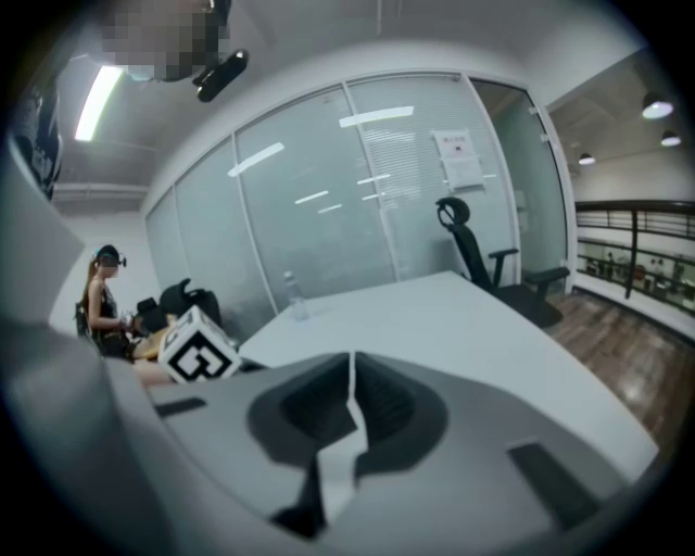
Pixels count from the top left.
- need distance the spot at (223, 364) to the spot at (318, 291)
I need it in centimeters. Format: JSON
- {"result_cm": 116.6}
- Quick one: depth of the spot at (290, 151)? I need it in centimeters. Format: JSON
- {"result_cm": 106.4}
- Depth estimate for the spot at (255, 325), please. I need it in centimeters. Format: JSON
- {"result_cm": 147.3}
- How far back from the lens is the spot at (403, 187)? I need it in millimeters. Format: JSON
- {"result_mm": 1043}
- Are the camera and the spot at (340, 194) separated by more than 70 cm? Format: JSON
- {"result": true}
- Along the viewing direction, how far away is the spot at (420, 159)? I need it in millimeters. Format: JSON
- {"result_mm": 978}
